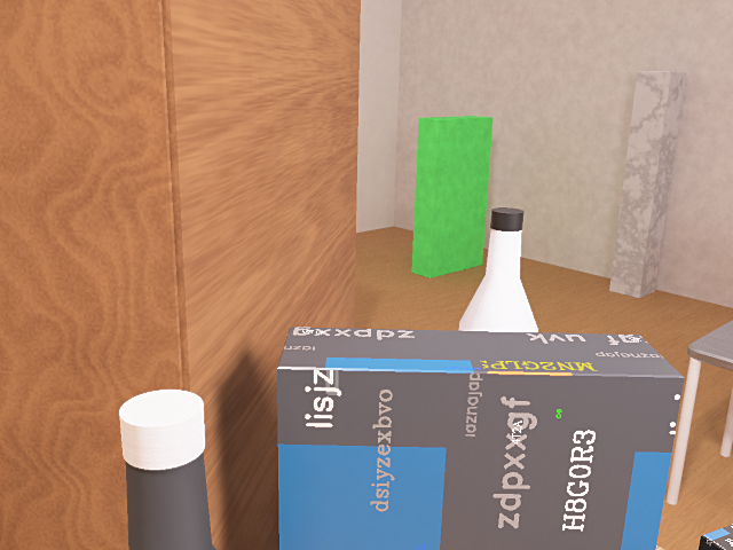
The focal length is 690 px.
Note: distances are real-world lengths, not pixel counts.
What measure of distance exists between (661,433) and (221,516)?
23.1 centimetres

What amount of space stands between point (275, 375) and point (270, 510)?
0.314 feet

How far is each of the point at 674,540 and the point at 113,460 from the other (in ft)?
5.865

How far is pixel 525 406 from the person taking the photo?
12.97 inches

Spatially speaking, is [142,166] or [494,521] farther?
[494,521]

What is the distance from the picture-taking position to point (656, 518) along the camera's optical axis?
34.7cm

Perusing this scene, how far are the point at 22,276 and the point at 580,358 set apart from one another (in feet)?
0.875

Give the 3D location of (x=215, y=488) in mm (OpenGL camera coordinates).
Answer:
(-79, -112, -362)

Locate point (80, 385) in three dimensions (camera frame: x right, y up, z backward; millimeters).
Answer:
(-134, -52, -323)

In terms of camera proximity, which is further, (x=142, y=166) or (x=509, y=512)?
(x=509, y=512)

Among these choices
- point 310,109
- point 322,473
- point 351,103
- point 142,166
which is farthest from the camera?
point 351,103

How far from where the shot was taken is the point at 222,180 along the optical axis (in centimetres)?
34.2

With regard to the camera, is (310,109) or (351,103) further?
(351,103)

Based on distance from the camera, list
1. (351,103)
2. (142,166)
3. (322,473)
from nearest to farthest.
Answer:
1. (142,166)
2. (322,473)
3. (351,103)

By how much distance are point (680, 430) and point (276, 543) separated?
1.642 meters

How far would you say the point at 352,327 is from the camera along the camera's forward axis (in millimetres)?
778

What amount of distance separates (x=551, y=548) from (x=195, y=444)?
20.0cm

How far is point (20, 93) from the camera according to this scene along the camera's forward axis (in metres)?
0.289

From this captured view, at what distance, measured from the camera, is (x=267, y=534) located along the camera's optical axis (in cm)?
47.2

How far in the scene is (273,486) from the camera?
0.478m

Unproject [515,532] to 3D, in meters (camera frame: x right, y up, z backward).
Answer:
(0.076, -0.130, -0.349)

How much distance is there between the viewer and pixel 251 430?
0.418 meters

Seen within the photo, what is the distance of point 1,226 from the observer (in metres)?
0.307
